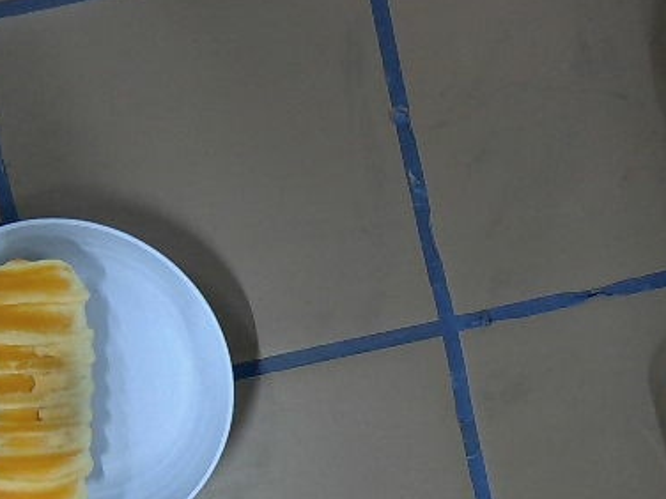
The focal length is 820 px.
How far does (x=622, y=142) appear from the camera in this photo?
488mm

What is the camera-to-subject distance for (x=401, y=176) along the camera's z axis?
0.498m

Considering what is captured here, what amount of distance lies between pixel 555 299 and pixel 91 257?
28.1 cm

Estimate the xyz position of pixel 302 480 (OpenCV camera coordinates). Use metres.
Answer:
(-0.020, 0.146, 0.515)

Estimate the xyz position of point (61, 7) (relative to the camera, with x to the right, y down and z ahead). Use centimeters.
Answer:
(-15.8, -14.1, 50.6)

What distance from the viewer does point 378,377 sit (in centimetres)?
50.7

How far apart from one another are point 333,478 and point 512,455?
0.373 feet

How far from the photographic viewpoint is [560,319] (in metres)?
0.497

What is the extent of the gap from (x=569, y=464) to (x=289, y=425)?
178 mm

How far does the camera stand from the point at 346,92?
497 millimetres

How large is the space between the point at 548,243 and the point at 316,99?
164 mm

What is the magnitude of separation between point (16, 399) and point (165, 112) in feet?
0.607

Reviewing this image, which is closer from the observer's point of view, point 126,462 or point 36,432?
point 36,432

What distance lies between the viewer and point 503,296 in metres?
0.498

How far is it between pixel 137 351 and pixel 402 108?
0.218 meters

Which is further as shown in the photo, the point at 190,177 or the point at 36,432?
the point at 190,177

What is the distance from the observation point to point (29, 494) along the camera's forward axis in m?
0.481

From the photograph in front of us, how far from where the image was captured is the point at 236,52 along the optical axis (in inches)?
19.69

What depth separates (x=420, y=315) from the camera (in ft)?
1.649

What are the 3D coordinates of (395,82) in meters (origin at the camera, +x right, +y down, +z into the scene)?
(0.038, -0.099, 0.495)
